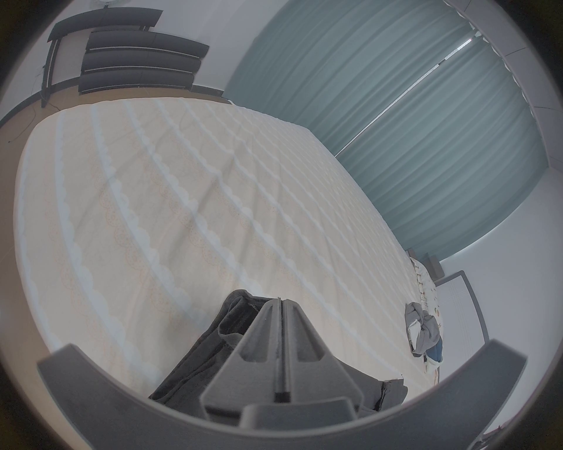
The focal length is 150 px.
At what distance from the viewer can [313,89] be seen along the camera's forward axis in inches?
47.25

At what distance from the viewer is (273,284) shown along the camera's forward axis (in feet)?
0.700

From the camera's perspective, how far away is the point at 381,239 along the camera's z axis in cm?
74.3

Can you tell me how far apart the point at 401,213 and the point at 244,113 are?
1.632 meters

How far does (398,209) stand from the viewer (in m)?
1.312

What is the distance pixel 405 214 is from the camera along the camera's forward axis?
4.252ft

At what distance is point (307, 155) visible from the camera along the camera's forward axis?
654 millimetres

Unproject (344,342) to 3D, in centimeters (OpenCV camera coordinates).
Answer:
(11.9, 22.0, 22.9)

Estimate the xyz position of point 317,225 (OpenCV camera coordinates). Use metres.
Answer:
(0.091, 0.001, 0.374)

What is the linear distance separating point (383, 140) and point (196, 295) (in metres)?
1.668

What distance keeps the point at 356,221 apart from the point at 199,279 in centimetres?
59.6

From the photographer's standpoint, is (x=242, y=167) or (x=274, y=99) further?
(x=274, y=99)

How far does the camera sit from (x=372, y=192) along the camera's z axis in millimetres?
1374

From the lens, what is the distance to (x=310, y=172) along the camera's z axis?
0.548 m

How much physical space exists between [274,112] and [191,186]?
178.7 cm

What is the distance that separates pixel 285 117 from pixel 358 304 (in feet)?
5.915

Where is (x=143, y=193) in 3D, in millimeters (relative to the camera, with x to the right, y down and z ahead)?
(-180, -41, 154)

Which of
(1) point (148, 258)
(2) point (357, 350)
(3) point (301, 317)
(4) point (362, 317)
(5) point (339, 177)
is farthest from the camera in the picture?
(5) point (339, 177)

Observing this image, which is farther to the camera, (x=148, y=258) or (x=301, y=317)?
(x=148, y=258)

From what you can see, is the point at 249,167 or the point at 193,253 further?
the point at 249,167

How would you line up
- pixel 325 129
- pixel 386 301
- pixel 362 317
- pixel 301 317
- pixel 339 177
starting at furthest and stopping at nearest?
1. pixel 325 129
2. pixel 339 177
3. pixel 386 301
4. pixel 362 317
5. pixel 301 317

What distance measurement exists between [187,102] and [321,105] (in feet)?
4.669

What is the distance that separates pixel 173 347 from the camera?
0.103m
